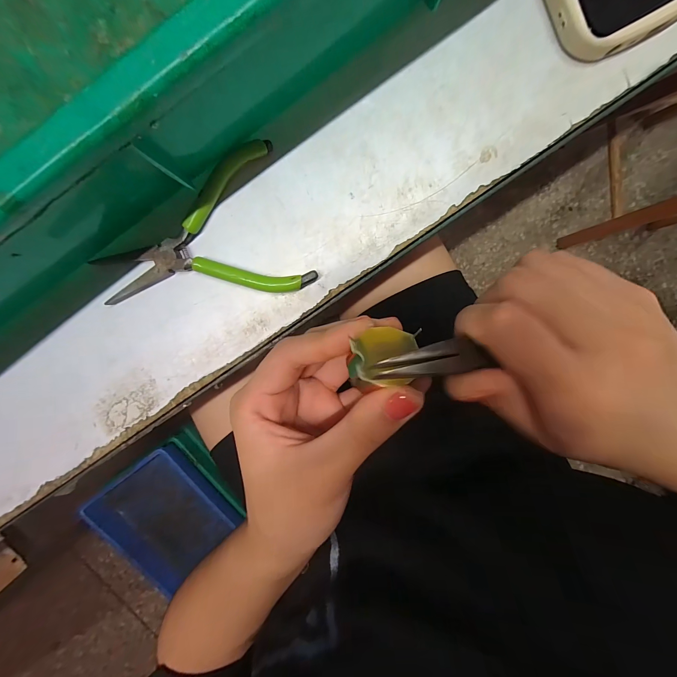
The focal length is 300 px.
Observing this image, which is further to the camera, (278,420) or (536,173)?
(536,173)

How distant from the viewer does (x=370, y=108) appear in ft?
0.531

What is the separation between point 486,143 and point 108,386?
10.38 inches

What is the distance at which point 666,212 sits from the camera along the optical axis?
66.2cm

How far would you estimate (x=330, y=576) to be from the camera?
19.2 centimetres

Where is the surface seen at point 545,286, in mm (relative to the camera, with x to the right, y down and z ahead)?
(81, -20, 116)

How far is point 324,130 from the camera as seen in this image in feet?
0.534

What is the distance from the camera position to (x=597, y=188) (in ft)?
2.849

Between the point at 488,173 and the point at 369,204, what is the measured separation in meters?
0.069

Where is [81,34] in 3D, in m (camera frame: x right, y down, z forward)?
(-0.132, -0.155, 0.151)

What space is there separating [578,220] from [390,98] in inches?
40.23

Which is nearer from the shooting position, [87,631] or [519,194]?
[519,194]

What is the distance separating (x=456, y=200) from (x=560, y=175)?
0.969 meters

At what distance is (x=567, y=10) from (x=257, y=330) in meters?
0.230

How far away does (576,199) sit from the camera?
2.870ft

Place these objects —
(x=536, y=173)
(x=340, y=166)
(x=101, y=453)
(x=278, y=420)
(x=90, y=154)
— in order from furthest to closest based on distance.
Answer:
1. (x=536, y=173)
2. (x=101, y=453)
3. (x=340, y=166)
4. (x=278, y=420)
5. (x=90, y=154)

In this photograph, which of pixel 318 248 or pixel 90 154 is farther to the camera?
pixel 318 248

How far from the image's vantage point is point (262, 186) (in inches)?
6.55

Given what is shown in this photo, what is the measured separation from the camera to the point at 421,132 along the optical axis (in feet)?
0.537

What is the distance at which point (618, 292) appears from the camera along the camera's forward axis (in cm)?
11.9

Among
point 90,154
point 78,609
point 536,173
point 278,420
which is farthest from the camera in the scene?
point 78,609

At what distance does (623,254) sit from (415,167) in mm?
1109

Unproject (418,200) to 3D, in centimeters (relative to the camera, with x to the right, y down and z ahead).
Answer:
(4.6, -7.9, 16.9)
